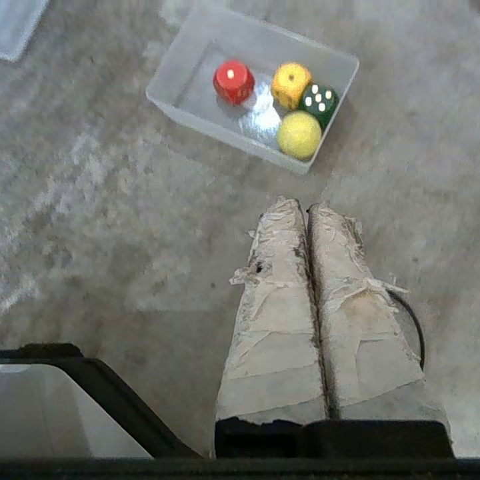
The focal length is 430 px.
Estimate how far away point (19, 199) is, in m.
0.692
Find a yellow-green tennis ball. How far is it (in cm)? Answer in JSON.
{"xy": [300, 132], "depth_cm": 62.0}
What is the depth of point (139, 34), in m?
0.736
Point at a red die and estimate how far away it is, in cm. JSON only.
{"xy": [231, 79], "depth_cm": 64.9}
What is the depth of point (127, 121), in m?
0.705
